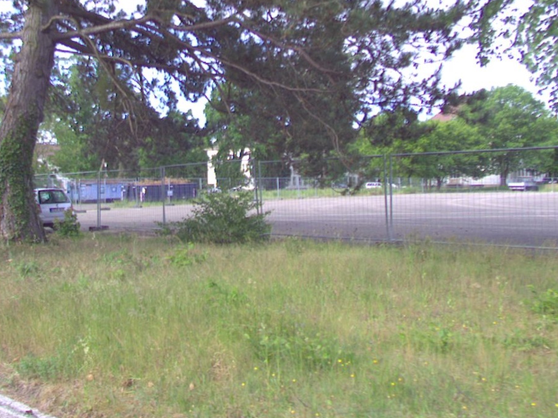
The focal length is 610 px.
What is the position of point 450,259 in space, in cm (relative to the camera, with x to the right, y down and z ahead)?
(248, 71, 960)

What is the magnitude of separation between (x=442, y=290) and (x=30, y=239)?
749cm

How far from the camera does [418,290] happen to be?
24.2 feet

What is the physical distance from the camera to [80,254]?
10.9 metres

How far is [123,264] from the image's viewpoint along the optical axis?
28.0 feet

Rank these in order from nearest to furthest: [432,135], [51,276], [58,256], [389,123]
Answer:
1. [51,276]
2. [58,256]
3. [432,135]
4. [389,123]

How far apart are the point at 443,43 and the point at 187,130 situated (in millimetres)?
9805

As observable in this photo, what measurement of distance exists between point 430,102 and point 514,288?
399 centimetres

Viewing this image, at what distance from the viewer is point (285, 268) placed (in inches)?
343

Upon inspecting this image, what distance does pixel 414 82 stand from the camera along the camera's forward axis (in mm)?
10113

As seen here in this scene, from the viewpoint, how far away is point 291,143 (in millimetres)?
13019

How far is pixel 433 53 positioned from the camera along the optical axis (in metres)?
9.77

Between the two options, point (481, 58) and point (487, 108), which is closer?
point (481, 58)

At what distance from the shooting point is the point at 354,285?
740cm

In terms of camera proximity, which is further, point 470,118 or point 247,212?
point 247,212

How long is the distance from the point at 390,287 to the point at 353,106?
4.63 meters

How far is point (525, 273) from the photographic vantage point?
26.9ft

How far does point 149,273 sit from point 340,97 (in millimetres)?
4876

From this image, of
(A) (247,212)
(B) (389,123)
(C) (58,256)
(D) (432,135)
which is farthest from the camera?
(A) (247,212)

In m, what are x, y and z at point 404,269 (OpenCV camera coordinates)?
(1.69, 0.80, 8.86)

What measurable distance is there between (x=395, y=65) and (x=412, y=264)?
111 inches

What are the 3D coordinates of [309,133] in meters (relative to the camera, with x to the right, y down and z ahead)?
(0.54, -1.39, 11.82)

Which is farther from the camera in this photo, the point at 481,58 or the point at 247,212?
the point at 247,212
